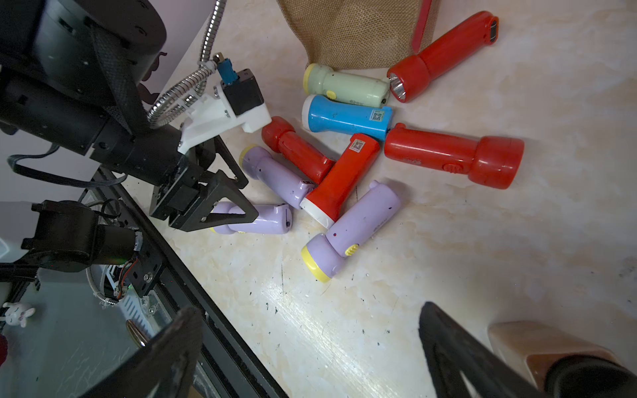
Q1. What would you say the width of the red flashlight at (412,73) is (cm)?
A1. 3.6 centimeters

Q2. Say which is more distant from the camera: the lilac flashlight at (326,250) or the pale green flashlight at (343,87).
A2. The pale green flashlight

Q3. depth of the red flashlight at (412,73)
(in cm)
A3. 26.3 centimeters

